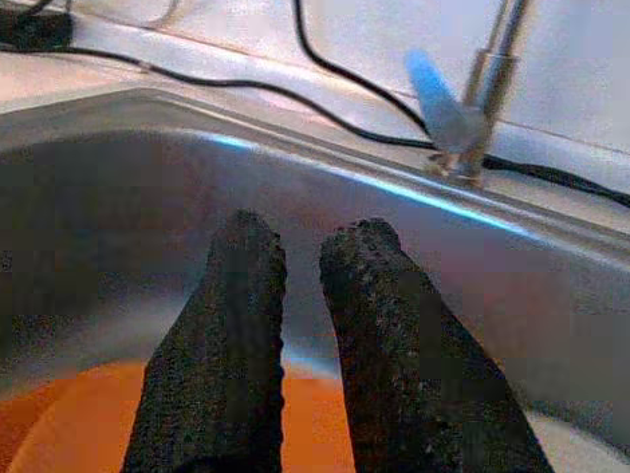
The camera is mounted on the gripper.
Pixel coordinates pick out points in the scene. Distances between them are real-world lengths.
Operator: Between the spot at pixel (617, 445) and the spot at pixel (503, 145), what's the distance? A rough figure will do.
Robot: Approx. 0.21 metres.
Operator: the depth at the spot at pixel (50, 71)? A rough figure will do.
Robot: Approx. 0.43 metres.
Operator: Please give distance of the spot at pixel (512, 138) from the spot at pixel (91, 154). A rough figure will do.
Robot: Approx. 0.31 metres.
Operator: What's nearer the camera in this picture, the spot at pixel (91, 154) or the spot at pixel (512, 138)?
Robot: The spot at pixel (91, 154).
